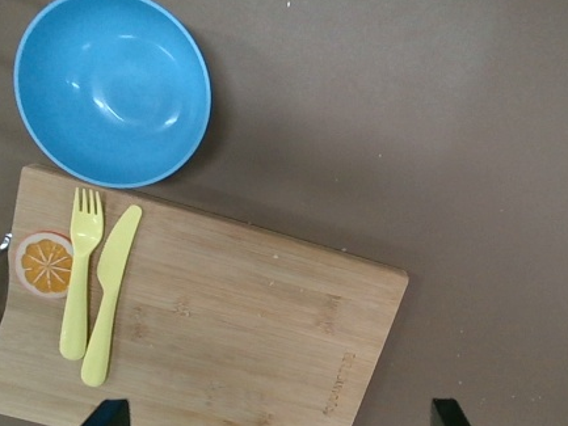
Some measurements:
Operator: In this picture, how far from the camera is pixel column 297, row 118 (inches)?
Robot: It's about 16.1 inches away.
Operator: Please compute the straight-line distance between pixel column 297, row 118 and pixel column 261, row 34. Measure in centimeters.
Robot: That's roughly 6.9 centimeters.
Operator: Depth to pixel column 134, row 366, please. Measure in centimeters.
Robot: Roughly 46.0 centimeters from the viewpoint.
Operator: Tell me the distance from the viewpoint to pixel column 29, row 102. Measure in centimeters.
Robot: Pixel column 29, row 102 sits about 36.6 centimeters away.
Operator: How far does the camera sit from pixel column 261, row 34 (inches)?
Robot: It's 15.5 inches away.
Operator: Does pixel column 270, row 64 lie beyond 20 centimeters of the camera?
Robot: Yes.
